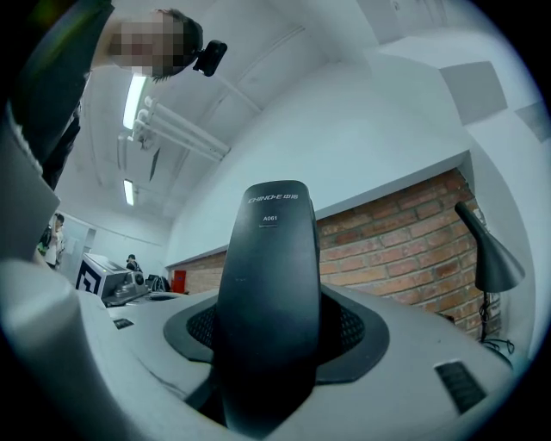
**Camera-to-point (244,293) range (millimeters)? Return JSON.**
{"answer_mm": 68}

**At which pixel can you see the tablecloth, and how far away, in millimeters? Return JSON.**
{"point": null, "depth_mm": null}

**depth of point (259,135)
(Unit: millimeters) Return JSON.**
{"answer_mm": 1145}

